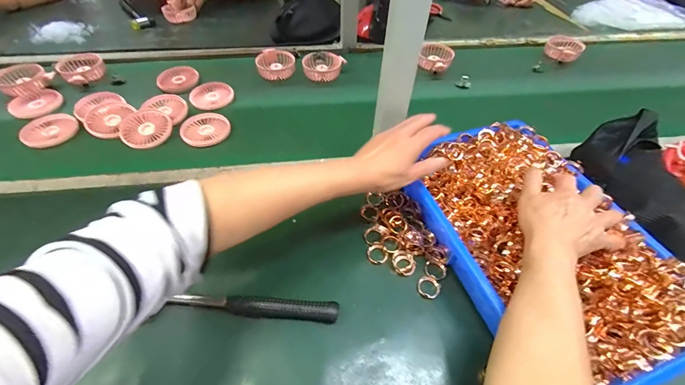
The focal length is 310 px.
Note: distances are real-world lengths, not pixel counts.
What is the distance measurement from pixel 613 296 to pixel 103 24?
1240 millimetres

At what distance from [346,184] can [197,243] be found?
166mm

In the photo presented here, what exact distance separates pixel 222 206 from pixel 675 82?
106.6 cm

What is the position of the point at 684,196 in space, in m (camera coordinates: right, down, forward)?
(0.453, 0.005, 0.410)

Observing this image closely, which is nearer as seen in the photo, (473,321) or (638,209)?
(473,321)

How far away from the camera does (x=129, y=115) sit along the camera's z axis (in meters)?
0.594

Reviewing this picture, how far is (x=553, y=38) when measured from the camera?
82.9cm

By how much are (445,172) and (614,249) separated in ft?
0.719

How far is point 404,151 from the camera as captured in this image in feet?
1.257

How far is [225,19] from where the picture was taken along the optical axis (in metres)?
0.909

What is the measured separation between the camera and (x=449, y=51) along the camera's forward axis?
744 mm

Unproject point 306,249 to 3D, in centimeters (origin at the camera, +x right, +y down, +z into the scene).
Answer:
(-5.3, 8.4, 45.6)

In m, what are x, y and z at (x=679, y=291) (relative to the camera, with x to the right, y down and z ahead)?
(0.371, 0.109, 0.342)

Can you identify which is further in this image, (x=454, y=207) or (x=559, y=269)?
(x=454, y=207)

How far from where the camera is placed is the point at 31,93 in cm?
63.0

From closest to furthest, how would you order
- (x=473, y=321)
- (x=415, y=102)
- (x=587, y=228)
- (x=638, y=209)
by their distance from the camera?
(x=587, y=228) → (x=473, y=321) → (x=638, y=209) → (x=415, y=102)

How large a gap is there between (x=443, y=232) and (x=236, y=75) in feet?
2.050

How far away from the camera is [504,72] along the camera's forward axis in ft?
2.503

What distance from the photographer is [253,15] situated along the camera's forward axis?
3.236 ft

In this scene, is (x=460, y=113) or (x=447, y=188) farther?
(x=460, y=113)

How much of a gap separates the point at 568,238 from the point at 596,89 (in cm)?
63.0

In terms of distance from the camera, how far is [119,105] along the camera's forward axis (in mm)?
610

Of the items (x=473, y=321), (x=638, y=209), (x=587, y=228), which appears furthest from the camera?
(x=638, y=209)
